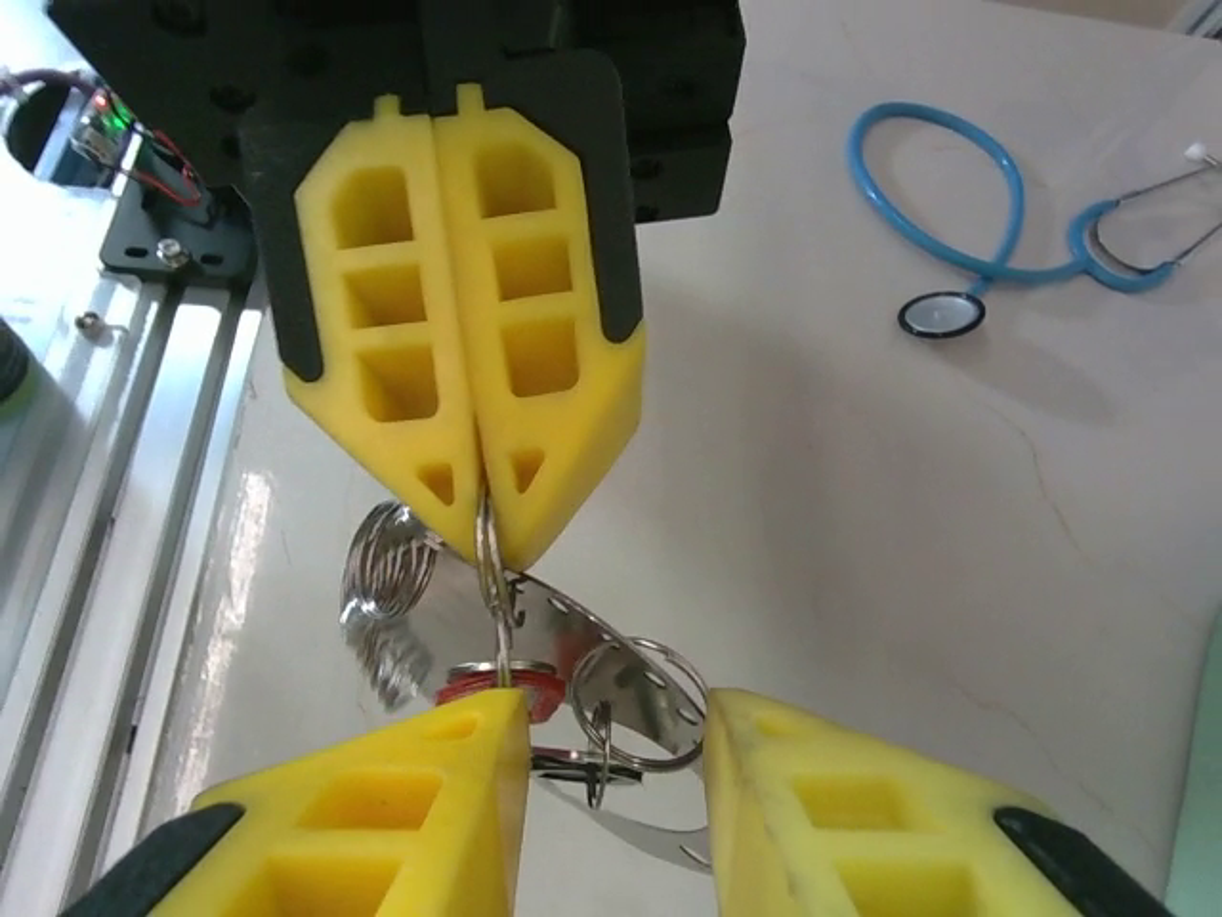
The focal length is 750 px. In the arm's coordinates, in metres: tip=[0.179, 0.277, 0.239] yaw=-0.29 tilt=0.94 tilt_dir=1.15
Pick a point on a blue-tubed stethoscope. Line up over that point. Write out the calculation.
Blue-tubed stethoscope: pixel (951, 314)
Spot straight below the gripper: (511, 797)
Gap right in the picture ≈ 0.229 m
Gap up in the picture ≈ 0.249 m
Picture right, in the arm's axes = (cos(yaw), sin(yaw)) = (cos(-0.29), sin(-0.29)) = (0.958, -0.286)
Picture up, in the arm's axes = (-sin(yaw), cos(yaw)) = (0.286, 0.958)
Move = gap right × picture right + gap up × picture up = 0.229 × (0.958, -0.286) + 0.249 × (0.286, 0.958) = (0.291, 0.173) m
Goal = tip + move = (0.179, 0.277) + (0.291, 0.173) = (0.470, 0.450) m
Length of the move = √(0.291² + 0.173²) = 0.339 m
Lined up before the move (within 0.02 m)? 0.339 ≥ 0.02, so no
